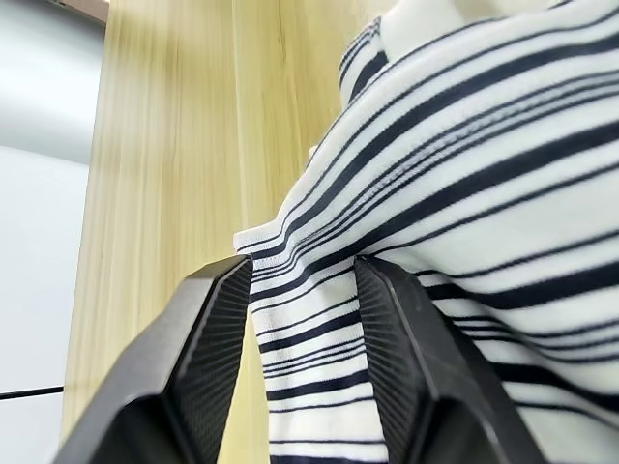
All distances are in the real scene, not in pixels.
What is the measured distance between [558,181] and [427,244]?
2.8 centimetres

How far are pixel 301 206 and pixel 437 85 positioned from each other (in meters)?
0.055

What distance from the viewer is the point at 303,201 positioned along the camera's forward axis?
4.10 inches

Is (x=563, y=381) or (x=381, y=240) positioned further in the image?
(x=381, y=240)

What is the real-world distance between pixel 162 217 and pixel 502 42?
0.902 ft

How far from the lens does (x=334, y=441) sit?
10.6cm

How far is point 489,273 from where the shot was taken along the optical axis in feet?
0.211

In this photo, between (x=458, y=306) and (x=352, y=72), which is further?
(x=352, y=72)

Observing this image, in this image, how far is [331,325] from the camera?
0.369ft

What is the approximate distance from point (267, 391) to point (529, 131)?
129 millimetres

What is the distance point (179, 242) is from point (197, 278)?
0.176 meters

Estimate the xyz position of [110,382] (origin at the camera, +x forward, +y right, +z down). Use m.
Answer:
(0.053, -0.037, 0.024)

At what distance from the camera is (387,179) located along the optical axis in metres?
0.079

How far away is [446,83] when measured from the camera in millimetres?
67

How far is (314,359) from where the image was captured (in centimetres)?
11.7

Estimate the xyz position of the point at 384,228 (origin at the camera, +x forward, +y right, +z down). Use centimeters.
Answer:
(8.5, 2.1, -0.6)

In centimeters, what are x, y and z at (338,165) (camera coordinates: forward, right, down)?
(9.0, 0.8, -2.6)

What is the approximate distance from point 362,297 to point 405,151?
0.147 feet

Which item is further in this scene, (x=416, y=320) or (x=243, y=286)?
(x=243, y=286)

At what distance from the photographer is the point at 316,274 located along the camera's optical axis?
114 millimetres

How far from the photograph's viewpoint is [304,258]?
115 millimetres
